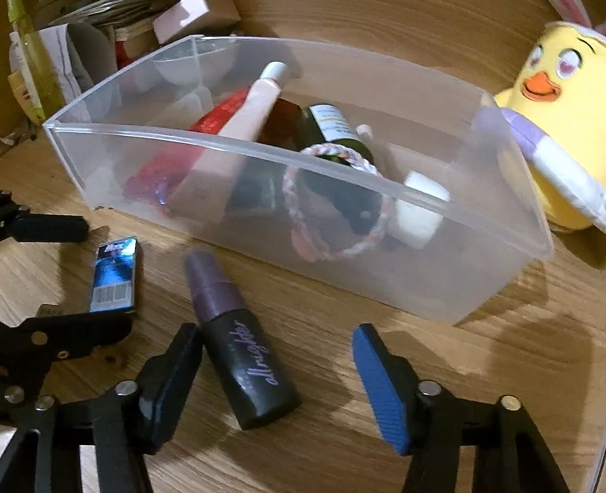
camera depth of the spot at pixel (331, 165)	92 mm
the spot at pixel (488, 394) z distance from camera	116 mm
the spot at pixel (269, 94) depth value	183 mm
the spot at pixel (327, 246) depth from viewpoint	125 mm
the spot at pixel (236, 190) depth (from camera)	115 mm
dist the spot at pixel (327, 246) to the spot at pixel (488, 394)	115 mm
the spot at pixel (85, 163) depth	135 mm
